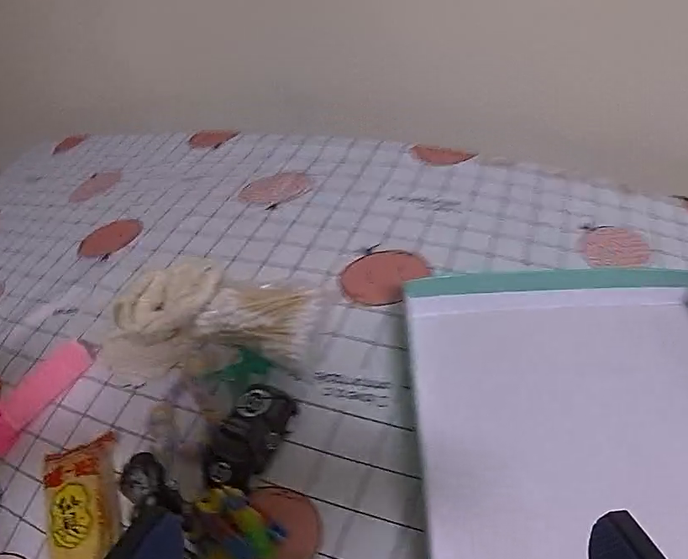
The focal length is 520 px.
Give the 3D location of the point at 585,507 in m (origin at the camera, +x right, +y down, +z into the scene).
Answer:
(0.136, 0.125, 0.247)

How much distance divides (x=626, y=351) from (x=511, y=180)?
224mm

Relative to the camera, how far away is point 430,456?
0.938 feet

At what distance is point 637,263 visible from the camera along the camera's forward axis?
0.385 m

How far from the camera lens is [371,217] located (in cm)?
47.0

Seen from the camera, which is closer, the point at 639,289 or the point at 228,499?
the point at 228,499

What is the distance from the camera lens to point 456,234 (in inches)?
17.06

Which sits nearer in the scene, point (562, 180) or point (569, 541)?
point (569, 541)

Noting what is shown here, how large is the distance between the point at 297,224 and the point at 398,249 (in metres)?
0.107

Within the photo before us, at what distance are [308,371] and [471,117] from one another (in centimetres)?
39.3

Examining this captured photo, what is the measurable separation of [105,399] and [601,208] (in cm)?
45.6

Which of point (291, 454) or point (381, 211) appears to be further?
point (381, 211)

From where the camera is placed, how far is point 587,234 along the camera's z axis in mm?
414

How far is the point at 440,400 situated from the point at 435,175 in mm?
268

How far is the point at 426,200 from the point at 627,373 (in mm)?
245

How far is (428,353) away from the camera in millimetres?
341

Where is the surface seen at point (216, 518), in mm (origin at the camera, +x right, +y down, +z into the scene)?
(-65, 116, 230)

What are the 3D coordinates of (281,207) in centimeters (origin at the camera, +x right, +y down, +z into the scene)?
(-6.1, -7.2, 50.7)

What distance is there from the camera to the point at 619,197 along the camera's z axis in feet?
1.480

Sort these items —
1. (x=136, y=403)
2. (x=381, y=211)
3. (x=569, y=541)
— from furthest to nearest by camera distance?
(x=381, y=211)
(x=136, y=403)
(x=569, y=541)

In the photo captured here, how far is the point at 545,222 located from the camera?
431 mm

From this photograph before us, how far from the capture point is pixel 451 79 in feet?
1.850

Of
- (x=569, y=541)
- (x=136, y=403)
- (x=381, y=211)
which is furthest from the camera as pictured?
(x=381, y=211)
